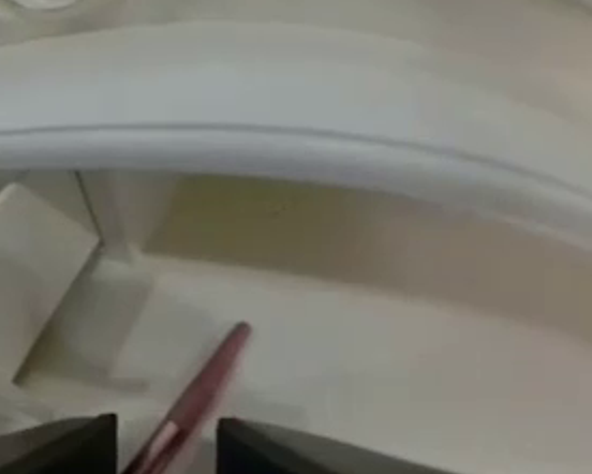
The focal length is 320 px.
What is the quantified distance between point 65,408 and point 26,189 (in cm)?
8.8

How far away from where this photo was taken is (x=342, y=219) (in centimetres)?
19.5

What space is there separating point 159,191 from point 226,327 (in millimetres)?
79

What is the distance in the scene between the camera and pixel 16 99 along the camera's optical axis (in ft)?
0.27

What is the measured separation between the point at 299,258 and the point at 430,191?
98 millimetres

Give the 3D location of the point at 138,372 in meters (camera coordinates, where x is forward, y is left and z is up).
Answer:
(0.113, 0.061, -0.056)

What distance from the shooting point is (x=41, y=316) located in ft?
0.32

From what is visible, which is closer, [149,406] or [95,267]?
[149,406]

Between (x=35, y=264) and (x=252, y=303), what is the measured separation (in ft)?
0.31

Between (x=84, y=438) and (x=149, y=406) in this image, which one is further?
(x=149, y=406)

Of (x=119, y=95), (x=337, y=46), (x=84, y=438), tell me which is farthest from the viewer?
(x=337, y=46)

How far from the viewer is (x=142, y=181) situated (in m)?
0.14

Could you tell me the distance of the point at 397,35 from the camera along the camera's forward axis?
15.8 cm

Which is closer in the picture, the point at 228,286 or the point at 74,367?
the point at 74,367

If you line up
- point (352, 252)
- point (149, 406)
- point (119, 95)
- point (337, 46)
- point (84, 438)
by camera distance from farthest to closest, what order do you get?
point (352, 252), point (337, 46), point (149, 406), point (119, 95), point (84, 438)

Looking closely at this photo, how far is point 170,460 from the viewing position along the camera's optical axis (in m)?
0.09

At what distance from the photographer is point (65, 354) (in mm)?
109

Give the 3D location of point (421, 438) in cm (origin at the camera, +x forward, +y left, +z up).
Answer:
(12.0, -5.4, -7.6)

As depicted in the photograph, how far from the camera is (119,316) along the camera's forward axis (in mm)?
128

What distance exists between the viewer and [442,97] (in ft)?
0.35

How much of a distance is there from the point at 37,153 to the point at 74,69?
2.40 inches

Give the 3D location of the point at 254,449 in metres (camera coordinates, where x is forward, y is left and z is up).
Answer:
(0.075, 0.007, -0.055)

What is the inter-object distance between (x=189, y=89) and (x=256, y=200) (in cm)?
11.0
